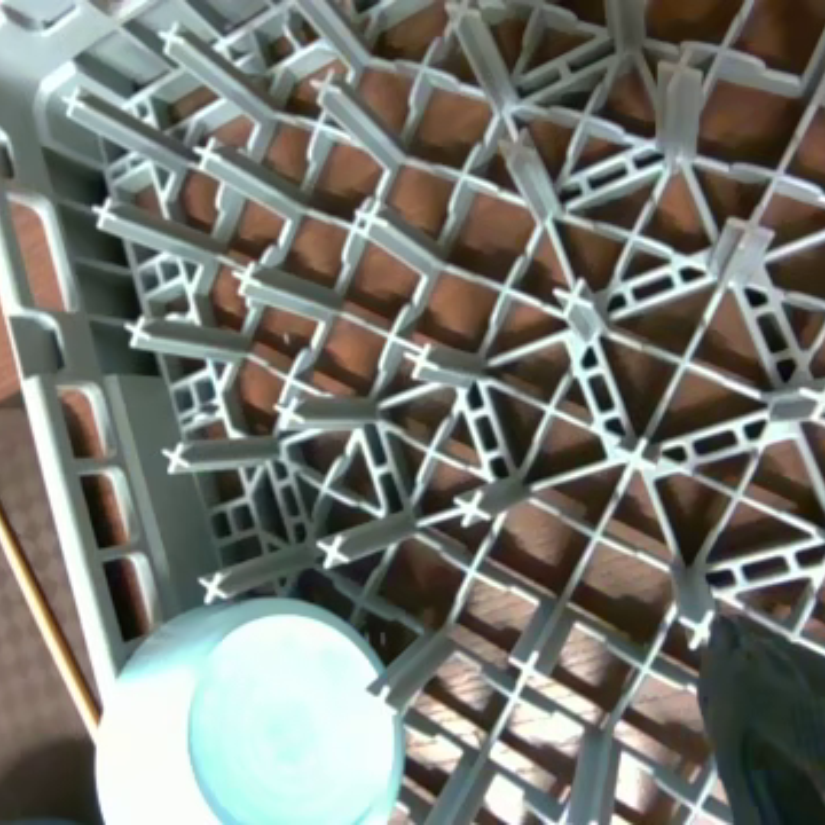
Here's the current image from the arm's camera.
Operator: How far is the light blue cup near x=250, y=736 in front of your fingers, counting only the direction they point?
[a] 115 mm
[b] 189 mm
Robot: a
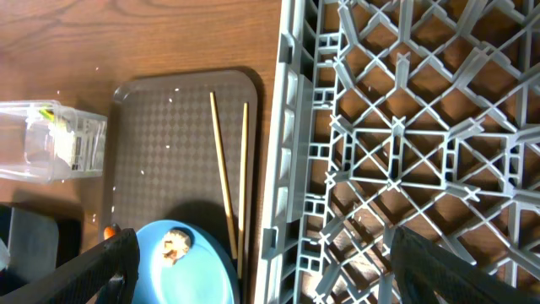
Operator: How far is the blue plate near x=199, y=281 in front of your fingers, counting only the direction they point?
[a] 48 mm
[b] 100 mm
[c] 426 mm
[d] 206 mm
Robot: d
